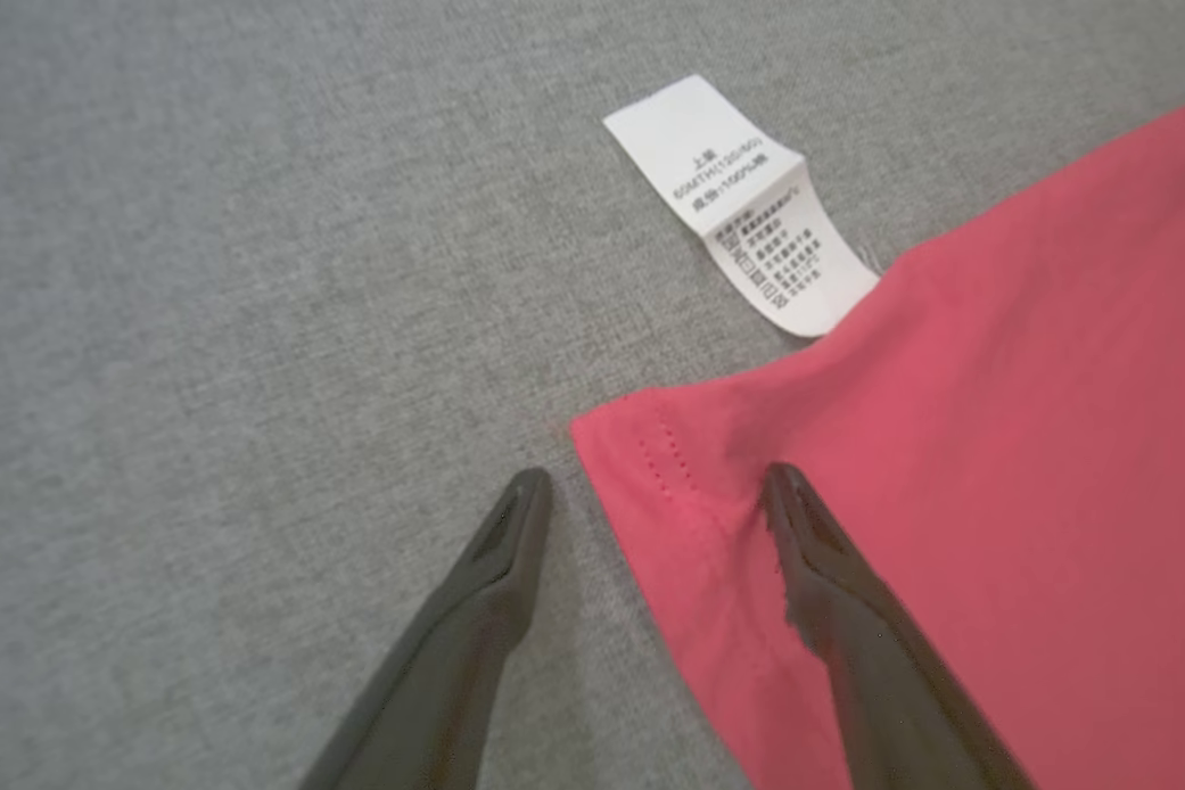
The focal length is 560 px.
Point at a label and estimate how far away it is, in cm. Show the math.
Location: (729, 178)
Endpoints: (661, 90), (844, 314)
Size in the image = √((844 - 661)² + (314 - 90)²) = 289 px
True size ≈ 6.0 cm
Depth = focal length · true size / size in the image = 560 · 6.0 / 289 = 11.6 cm
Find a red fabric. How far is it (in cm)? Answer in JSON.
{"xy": [1078, 422], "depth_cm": 12.0}
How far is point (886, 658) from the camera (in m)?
0.068
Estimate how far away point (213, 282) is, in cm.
9.4
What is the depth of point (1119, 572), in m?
0.115
